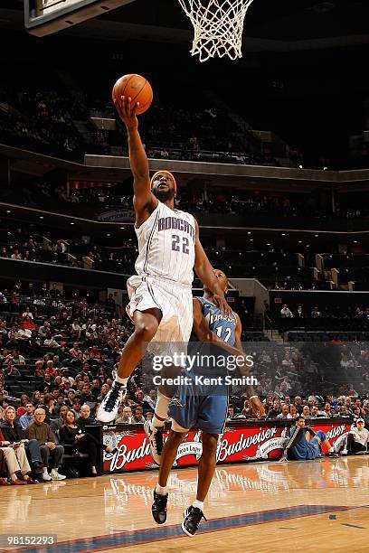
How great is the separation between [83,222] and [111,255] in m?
2.60

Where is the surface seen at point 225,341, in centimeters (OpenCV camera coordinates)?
(38, 59, 725)

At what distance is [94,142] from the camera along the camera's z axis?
35.4m

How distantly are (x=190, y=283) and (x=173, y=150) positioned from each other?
30.3 m

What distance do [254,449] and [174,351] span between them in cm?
1175

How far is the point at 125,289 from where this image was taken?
32406mm

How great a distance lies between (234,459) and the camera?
17.0 metres

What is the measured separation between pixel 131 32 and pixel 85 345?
21300mm

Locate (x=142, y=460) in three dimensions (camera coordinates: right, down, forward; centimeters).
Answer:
(-81, 354, 1520)

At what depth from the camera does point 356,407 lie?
2050cm

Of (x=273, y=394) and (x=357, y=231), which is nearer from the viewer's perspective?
(x=273, y=394)

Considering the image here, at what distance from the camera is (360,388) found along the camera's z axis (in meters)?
23.9

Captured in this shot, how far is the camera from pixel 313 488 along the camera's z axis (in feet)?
38.5

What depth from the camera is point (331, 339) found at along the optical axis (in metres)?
29.0

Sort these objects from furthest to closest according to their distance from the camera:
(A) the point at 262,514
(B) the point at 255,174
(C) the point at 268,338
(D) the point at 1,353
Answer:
(B) the point at 255,174 → (C) the point at 268,338 → (D) the point at 1,353 → (A) the point at 262,514

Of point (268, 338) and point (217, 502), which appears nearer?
point (217, 502)

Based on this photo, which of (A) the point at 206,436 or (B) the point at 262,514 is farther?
(B) the point at 262,514

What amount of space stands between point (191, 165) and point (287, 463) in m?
20.8

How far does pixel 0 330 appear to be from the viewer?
69.2 ft

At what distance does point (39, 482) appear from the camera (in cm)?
1290

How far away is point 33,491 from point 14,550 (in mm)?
5655

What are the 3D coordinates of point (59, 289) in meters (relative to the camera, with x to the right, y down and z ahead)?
(-5.03, 0.53, 31.78)

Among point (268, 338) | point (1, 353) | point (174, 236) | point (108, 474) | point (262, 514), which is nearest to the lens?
point (174, 236)
